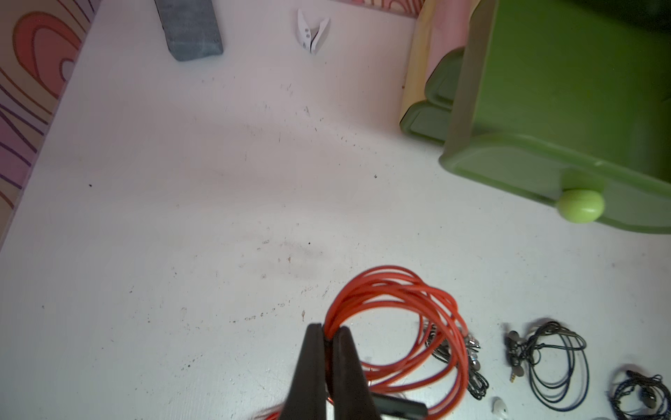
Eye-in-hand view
<question>Depth of the spot at <61, 390> from the viewer?</question>
<answer>Looks like 228 mm.</answer>
<question>Give the pixel coordinates of any wired earphones.</question>
<answer><475, 379></answer>
<question>For my depth test, please say which of the spot at <396, 332> and the spot at <578, 281> is the farther object.</question>
<answer>That's the spot at <578, 281>.</answer>
